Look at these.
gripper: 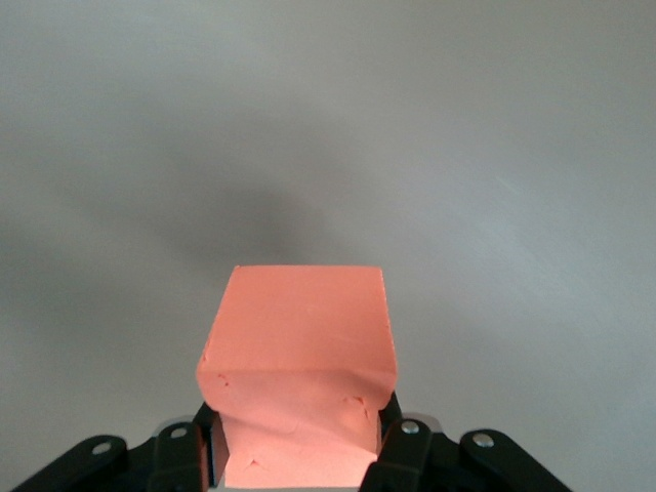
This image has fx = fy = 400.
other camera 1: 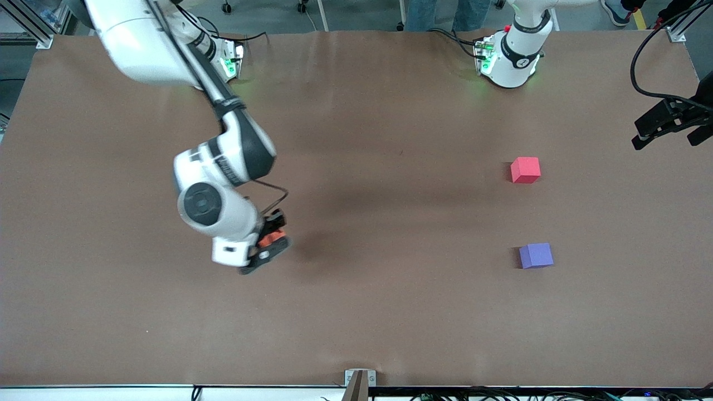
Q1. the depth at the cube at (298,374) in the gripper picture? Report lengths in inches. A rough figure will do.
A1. 5

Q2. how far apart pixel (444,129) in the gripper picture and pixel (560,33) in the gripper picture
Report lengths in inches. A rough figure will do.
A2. 4

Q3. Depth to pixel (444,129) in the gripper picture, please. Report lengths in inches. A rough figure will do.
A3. 11

